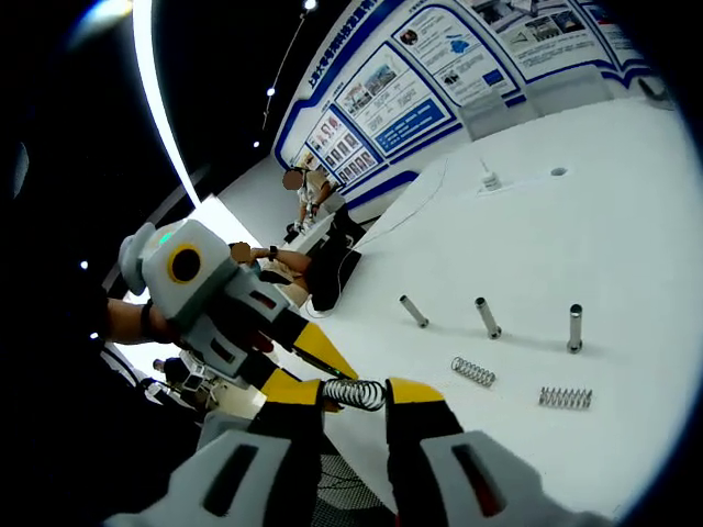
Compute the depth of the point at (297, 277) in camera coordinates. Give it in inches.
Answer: around 44.0 inches
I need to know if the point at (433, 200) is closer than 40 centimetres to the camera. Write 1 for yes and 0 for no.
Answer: 0
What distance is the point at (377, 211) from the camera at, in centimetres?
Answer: around 374.5 centimetres
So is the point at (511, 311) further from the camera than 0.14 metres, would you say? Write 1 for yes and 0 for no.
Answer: 1
